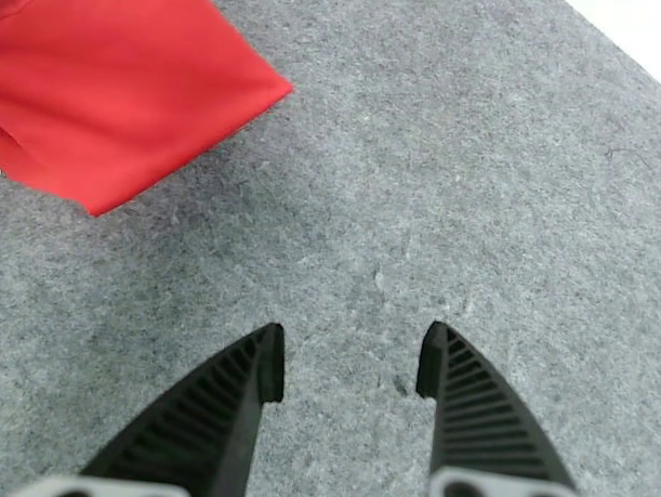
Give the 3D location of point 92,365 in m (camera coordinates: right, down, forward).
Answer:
(-0.115, 0.056, 0.239)

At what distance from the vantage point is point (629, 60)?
391mm

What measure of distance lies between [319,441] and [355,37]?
26.8cm

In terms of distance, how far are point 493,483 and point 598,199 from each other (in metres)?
0.308

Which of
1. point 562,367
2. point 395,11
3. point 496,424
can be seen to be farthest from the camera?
point 395,11

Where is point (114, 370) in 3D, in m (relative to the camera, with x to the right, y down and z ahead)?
(-0.105, 0.059, 0.239)

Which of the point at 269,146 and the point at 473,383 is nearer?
the point at 473,383

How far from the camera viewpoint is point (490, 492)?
7.4cm

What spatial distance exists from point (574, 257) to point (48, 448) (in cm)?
30.8

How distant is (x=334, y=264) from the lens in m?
0.281

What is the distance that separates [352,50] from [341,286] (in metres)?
0.174

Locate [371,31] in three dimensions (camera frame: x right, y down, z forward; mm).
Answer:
(30, -156, 354)

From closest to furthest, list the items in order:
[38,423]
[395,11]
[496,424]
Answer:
[496,424], [38,423], [395,11]

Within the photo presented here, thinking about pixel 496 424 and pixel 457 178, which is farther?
pixel 457 178

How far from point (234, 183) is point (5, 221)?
0.391 ft

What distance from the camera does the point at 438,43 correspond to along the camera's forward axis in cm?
36.1

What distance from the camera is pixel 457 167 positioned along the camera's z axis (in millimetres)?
321

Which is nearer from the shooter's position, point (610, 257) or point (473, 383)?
point (473, 383)

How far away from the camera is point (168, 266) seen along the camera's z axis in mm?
262

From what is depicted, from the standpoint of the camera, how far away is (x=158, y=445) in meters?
0.086

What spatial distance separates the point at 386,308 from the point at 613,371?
0.139 m

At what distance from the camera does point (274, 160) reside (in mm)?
299

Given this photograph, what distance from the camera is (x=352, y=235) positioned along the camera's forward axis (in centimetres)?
29.0
